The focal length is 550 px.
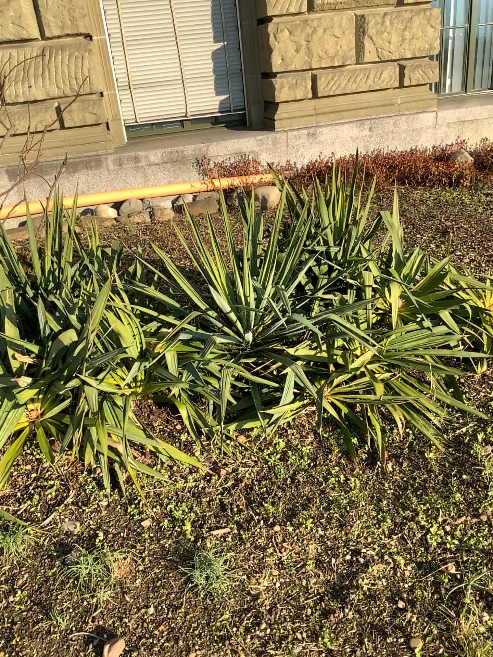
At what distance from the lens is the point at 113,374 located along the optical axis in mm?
2025

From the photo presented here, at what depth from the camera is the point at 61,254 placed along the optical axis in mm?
2219

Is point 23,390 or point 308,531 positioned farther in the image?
point 23,390

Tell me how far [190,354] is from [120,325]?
0.30 metres

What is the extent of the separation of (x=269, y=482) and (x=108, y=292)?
3.04 feet

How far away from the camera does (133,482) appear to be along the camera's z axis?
194 cm

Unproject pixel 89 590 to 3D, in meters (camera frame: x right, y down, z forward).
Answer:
(-0.45, 0.78, 1.58)

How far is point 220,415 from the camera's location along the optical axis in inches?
86.3

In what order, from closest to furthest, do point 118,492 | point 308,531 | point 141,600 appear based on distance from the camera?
point 141,600 < point 308,531 < point 118,492

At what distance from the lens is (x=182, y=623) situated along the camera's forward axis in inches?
58.8

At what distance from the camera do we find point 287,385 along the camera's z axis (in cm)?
210

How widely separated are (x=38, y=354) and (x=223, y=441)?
2.56 feet

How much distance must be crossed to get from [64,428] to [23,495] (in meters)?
0.27

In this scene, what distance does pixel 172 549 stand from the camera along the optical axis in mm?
1705

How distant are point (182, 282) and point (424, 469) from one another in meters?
1.13

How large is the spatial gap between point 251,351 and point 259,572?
950mm

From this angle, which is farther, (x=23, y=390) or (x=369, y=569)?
(x=23, y=390)

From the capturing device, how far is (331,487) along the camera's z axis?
1932mm

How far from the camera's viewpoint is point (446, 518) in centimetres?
179

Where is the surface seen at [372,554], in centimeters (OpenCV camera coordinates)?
(39, 72, 168)

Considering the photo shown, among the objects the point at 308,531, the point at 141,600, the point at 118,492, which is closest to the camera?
the point at 141,600

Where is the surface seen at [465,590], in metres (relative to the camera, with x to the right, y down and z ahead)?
(0.62, 0.77, 1.55)
